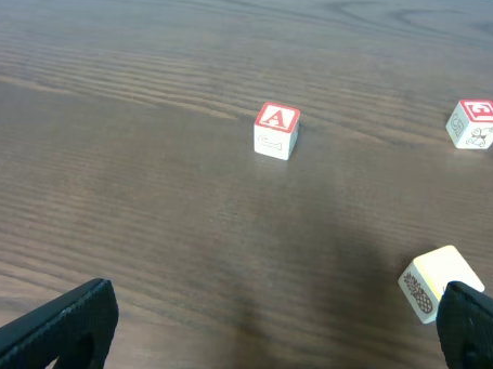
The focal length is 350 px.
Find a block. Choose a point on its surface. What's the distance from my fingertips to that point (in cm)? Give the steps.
Where the fingertips would meet: at (270, 299), depth: about 9.5 cm
Block: at (437, 267), depth: about 19.9 cm
Forward = object depth - fingertip depth = 19.9 - 9.5 = 10.4 cm
Right of the fingertips: about 9.3 cm
Down from the fingertips: about 1.9 cm
Total distance = sqrt(forward^2 + right^2 + down^2) = sqrt(10.4^2 + 9.3^2 + 1.9^2) = 14.1 cm
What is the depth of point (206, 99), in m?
0.335
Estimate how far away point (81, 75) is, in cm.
35.2
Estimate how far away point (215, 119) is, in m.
0.318
